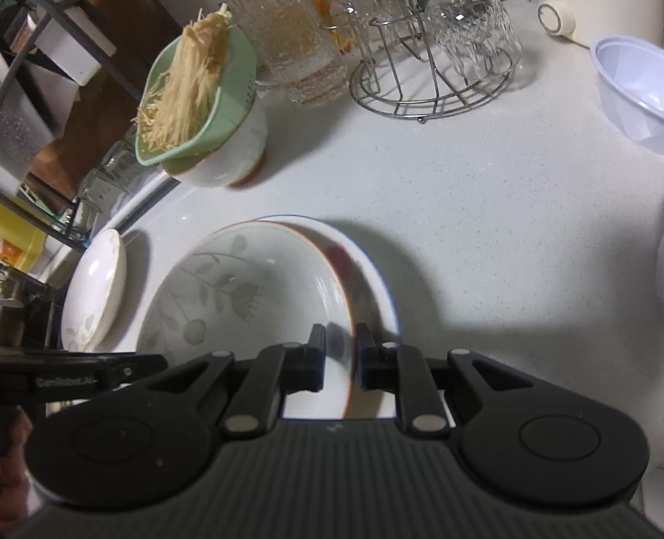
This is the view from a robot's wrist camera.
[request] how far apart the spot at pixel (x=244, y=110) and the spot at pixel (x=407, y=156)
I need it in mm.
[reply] About 140 mm, straight-line.
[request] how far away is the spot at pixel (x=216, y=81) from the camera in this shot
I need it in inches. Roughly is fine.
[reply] About 8 in from the camera.
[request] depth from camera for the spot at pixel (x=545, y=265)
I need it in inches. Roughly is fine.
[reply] Somewhere near 6 in.
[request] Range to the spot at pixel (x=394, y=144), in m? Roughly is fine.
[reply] The spot at pixel (x=394, y=144) sits about 0.25 m away.
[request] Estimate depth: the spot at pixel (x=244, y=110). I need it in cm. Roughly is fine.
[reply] 24 cm from the camera.
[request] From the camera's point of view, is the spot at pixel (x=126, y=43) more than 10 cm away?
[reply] Yep.
